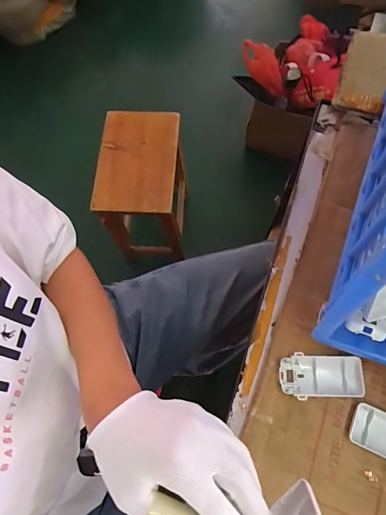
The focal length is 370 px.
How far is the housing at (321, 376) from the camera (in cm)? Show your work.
Edges: (278, 377), (363, 377)
Real span ≈ 10.2 cm
Span in pixels = 363 - 278 = 85 px
Depth = focal length · real span / span in pixels = 370 · 10.2 / 85 = 44.4 cm
